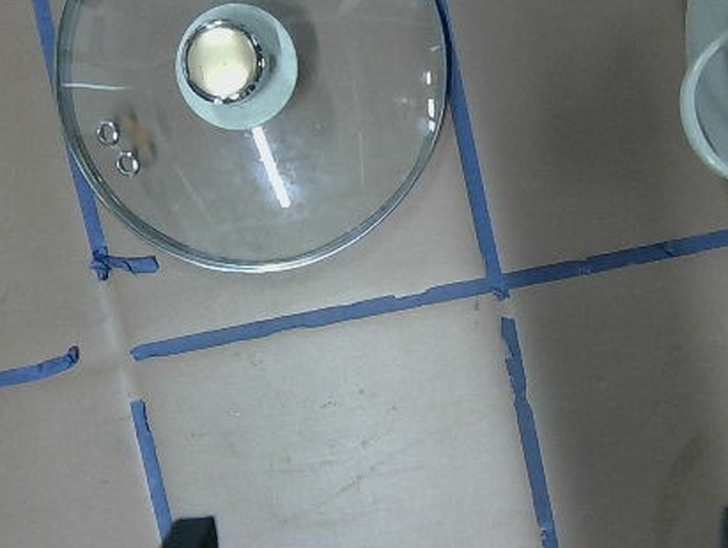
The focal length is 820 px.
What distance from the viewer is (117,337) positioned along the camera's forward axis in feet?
1.732

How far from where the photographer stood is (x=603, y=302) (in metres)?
0.486

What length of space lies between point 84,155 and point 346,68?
6.72 inches

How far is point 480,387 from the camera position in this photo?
503mm

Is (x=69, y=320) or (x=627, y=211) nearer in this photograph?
(x=627, y=211)

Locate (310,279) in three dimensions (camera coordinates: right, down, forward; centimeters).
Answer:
(-3.3, 0.3, 50.7)

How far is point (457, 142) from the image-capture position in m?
0.484

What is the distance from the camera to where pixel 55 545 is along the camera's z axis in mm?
553

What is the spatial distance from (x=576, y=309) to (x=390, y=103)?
166 mm

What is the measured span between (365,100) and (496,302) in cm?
14.5

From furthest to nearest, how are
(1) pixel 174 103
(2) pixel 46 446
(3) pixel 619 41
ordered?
1. (2) pixel 46 446
2. (1) pixel 174 103
3. (3) pixel 619 41

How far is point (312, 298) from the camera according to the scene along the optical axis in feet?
1.668

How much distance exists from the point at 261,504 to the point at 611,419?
226mm

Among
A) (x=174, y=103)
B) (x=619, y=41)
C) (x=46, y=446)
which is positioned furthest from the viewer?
(x=46, y=446)

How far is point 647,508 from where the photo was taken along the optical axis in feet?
1.639

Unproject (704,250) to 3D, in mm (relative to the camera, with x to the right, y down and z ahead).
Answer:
(200, -13, 474)

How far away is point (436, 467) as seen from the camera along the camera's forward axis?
1.683ft

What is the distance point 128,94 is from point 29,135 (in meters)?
0.069

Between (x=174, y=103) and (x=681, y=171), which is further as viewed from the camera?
(x=174, y=103)

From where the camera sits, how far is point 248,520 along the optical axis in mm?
533

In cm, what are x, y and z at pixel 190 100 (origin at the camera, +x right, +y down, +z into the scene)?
(-9.6, -9.7, 45.6)

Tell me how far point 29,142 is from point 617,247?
0.367m
